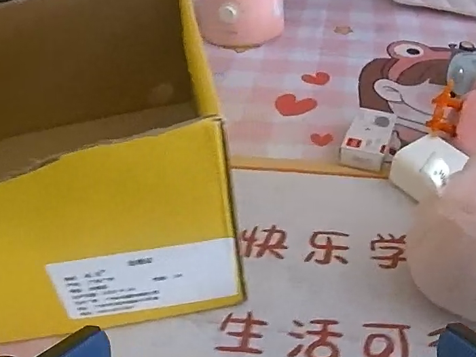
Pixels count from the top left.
closer to camera (the small white box at (366, 144) vs the yellow cardboard box at (0, 218)) ... the yellow cardboard box
the small white box at (366, 144) real width ... 1.2 inches
distance the small white box at (366, 144) to the yellow cardboard box at (0, 218) ... 9.2 inches
